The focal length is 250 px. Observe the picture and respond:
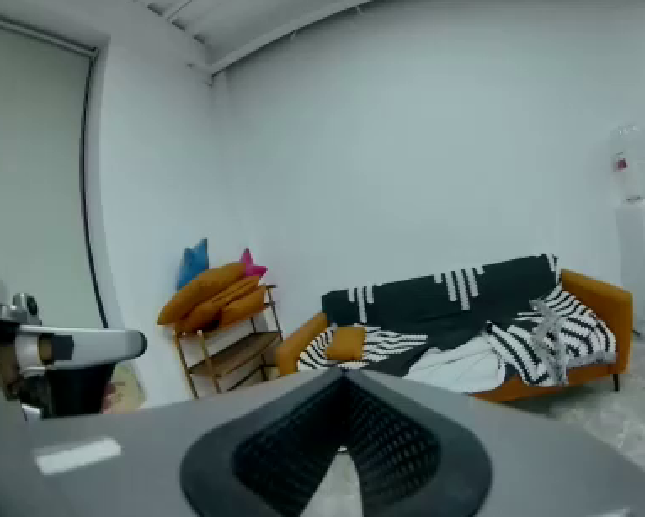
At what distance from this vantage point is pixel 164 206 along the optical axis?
4.742 feet

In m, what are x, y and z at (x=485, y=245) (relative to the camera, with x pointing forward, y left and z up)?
(1.388, -1.003, 0.076)

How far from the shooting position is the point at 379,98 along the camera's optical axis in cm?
151.2

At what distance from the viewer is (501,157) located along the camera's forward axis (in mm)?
1284

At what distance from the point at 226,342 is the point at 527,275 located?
197.7cm

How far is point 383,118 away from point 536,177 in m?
1.060

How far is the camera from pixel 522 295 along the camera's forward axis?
1232 mm

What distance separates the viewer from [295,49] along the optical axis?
1.689 m

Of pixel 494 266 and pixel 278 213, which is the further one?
pixel 278 213

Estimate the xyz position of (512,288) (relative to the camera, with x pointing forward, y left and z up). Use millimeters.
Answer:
(1268, -1113, -191)

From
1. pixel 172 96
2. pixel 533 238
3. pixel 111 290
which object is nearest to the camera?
pixel 111 290

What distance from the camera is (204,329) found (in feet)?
4.447

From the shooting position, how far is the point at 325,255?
1.786m

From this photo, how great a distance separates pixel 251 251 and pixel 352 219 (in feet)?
2.842

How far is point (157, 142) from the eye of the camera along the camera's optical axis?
1.435 metres

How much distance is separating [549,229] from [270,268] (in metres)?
1.963

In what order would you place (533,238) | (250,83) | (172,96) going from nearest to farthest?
(533,238) < (172,96) < (250,83)

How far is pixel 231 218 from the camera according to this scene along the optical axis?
6.528ft

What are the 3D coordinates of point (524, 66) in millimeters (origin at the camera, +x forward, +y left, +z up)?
(1116, -1307, 1261)

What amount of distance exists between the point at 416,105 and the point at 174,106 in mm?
1718

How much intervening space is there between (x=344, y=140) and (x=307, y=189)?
16.91 inches

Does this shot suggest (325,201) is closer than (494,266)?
No

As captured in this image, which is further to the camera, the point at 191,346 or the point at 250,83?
the point at 250,83
